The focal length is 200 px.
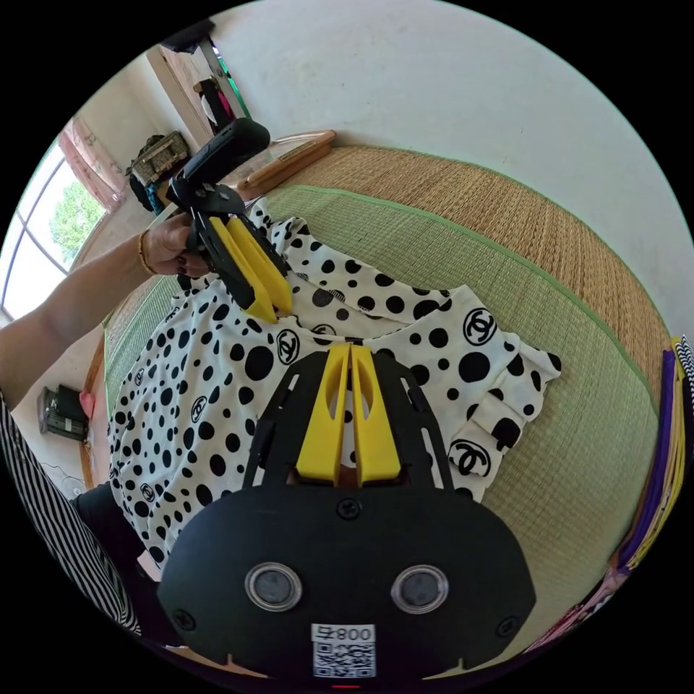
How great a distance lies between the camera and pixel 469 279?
0.196m

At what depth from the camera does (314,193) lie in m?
0.330

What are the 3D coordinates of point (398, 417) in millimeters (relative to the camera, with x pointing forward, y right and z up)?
(76, 19, -26)

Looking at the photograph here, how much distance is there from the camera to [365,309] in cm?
20.4

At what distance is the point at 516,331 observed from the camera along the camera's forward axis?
0.167m

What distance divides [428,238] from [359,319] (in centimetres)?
15.0

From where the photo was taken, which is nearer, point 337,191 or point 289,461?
point 289,461

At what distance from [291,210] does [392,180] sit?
0.203 m

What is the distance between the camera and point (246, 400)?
7.92 inches

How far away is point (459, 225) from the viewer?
22.5 cm

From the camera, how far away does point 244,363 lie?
21.7 cm

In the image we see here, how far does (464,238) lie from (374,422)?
0.886 ft

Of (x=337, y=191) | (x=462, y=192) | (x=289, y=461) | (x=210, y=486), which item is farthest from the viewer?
(x=337, y=191)

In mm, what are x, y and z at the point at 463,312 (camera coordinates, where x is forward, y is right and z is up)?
(170, 108, 38)

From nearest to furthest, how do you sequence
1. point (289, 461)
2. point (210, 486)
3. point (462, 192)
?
point (289, 461) → point (210, 486) → point (462, 192)

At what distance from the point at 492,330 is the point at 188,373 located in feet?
1.206

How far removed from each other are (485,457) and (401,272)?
0.204 m

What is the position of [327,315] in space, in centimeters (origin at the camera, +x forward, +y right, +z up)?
(21.4, -2.4, 4.0)

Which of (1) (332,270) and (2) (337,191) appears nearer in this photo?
(1) (332,270)

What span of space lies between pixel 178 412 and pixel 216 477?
0.350ft

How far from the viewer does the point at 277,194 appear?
0.372 metres

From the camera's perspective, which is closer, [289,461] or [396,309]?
[289,461]

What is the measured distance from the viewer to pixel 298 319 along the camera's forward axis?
220 millimetres
